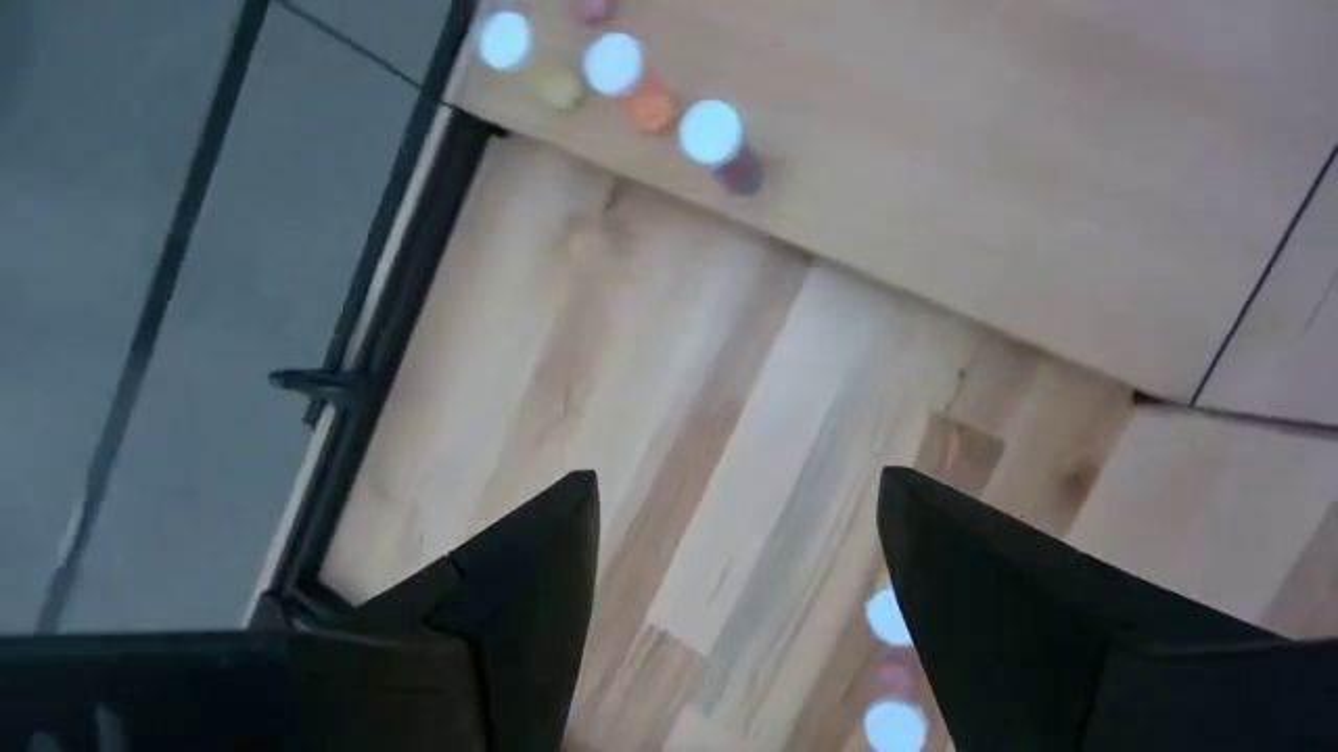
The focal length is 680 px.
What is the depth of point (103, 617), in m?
1.777
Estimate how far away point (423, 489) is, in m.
0.451
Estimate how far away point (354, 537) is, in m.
0.469
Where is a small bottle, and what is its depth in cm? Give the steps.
Location: (713, 143)
Opposite edges: (706, 166), (743, 129)
Size in pixels = √((743 - 706)² + (166 - 129)²) = 52 px
Actual size ≈ 2.1 cm
Depth = focal length × actual size / size in pixels = 680 × 2.1 / 52 = 27.5 cm
